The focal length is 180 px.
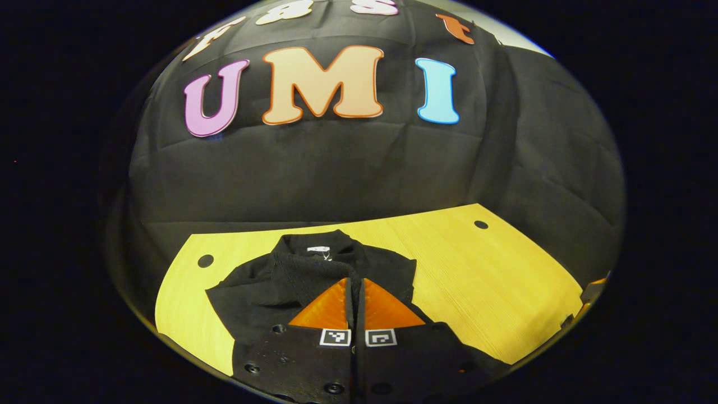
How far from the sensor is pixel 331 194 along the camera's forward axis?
0.509 meters

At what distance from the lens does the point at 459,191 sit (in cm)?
59.3

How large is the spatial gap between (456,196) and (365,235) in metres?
0.412

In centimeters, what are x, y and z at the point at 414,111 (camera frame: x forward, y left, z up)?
(43.9, -16.5, 31.1)

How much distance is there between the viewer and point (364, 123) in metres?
0.441

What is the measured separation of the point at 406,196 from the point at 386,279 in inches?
13.17

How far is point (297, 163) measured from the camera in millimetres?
457

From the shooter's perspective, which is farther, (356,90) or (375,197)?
(375,197)

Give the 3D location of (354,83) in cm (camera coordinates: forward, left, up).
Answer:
(38.1, 1.1, 37.7)

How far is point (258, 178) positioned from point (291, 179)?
105mm

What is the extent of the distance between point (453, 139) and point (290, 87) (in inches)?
20.96

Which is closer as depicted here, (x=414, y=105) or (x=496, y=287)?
(x=496, y=287)

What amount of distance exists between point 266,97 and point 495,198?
2.932ft

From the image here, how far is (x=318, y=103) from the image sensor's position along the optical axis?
0.397 m

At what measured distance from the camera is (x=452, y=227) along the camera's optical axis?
0.467m

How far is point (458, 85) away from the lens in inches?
15.61

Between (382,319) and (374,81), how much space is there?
21.98 inches

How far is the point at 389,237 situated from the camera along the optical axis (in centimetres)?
42.9

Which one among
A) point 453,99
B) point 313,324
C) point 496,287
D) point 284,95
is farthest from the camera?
point 453,99

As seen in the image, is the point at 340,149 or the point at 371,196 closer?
the point at 340,149

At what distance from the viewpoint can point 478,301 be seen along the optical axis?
0.730ft

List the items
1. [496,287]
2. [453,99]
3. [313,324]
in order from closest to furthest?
[313,324] → [496,287] → [453,99]

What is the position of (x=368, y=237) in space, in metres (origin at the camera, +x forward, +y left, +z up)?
(0.430, -0.023, -0.093)
